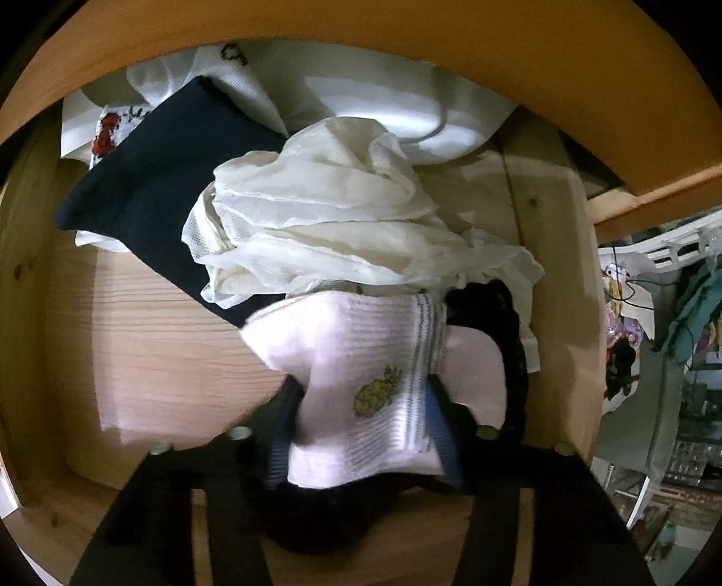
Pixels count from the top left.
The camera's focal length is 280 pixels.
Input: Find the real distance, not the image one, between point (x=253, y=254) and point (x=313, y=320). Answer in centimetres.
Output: 3.1 centimetres
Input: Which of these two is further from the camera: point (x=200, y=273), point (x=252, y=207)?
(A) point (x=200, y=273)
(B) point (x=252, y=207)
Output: (A)
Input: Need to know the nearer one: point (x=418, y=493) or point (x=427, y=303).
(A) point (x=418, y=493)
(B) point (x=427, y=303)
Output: (B)
